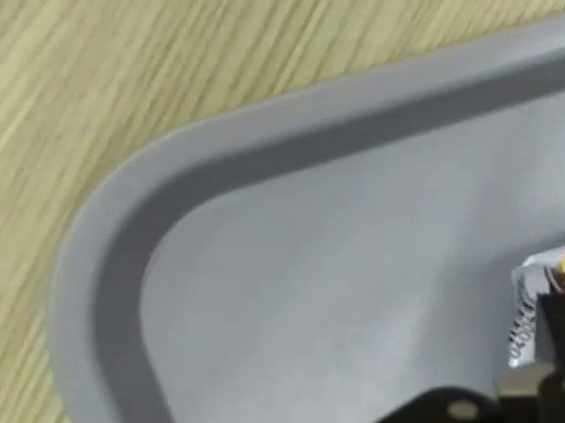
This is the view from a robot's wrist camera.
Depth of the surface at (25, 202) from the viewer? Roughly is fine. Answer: 24 centimetres.
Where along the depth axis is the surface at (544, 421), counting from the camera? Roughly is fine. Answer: 11 centimetres.
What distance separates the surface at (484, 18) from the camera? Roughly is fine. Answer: 23 centimetres.
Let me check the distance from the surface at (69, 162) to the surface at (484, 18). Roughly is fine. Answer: 12 centimetres.
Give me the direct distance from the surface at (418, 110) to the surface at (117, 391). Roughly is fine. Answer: 11 centimetres.
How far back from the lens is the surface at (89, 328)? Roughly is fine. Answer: 23 centimetres.
